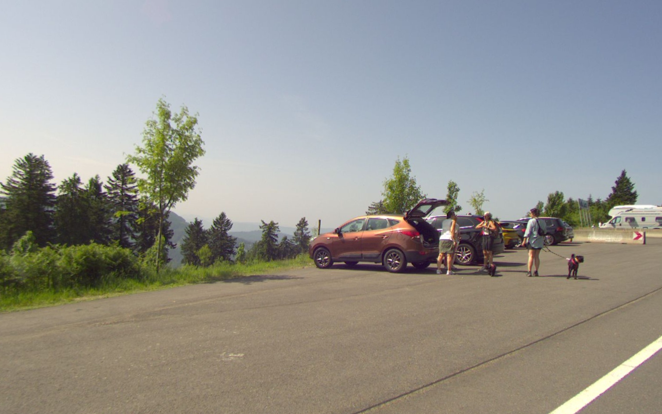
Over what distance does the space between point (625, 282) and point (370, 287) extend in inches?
232

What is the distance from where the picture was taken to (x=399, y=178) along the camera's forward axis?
85.4 ft

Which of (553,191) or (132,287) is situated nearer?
(132,287)

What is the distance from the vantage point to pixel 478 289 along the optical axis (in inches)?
393

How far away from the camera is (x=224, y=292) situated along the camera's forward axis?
31.5ft

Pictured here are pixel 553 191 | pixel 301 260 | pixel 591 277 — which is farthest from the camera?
pixel 553 191

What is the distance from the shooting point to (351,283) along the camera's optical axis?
1087 cm

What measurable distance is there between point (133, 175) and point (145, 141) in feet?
3.28

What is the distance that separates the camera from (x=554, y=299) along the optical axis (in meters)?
8.73

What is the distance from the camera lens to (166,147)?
1273cm

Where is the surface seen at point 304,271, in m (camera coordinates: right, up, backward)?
(-0.80, -1.86, -14.00)

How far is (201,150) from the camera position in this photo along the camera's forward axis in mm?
12997

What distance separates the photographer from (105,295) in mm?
9759

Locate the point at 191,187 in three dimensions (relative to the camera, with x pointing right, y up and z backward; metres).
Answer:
(-4.04, 0.55, -13.23)

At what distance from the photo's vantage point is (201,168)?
13.0 meters

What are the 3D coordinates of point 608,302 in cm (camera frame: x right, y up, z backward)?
(477, -159, -842)

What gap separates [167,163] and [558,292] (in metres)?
9.74

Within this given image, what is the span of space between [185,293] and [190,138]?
4860mm

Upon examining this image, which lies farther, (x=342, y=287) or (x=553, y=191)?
(x=553, y=191)

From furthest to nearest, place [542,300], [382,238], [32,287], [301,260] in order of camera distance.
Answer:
[301,260], [382,238], [32,287], [542,300]

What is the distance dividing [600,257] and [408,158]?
1090 cm

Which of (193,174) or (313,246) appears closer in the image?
(193,174)

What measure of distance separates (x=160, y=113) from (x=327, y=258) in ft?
21.6
